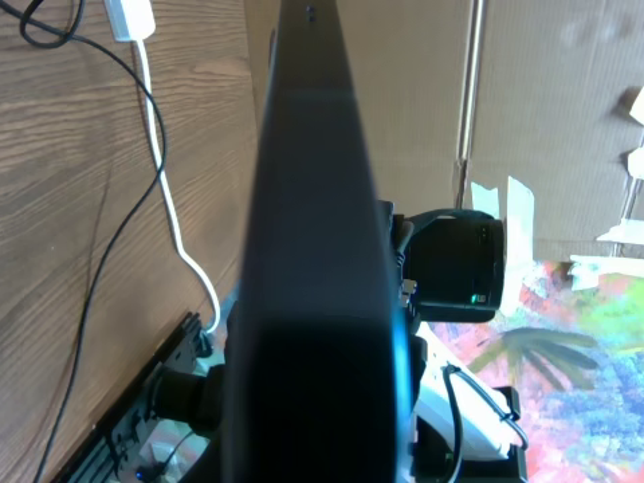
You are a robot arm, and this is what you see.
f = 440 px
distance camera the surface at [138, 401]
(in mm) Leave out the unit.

530

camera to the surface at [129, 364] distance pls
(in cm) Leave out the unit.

55.3

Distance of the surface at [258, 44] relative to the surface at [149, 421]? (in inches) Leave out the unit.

28.2

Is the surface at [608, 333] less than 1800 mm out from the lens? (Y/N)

Y

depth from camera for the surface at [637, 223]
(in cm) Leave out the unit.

90.4

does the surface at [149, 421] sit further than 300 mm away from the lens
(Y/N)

Y

